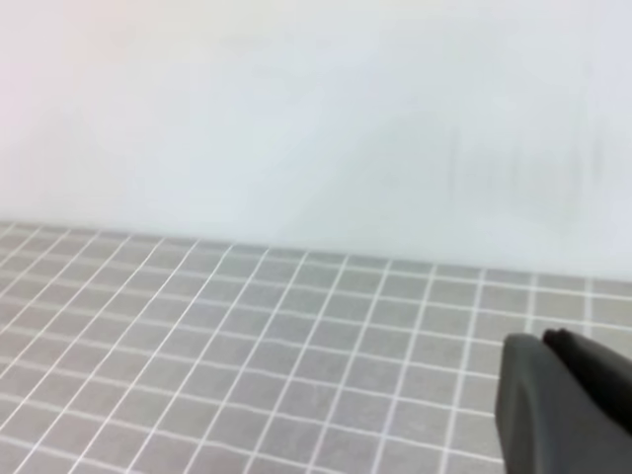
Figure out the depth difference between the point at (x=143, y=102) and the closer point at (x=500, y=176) Estimated 82 millimetres.
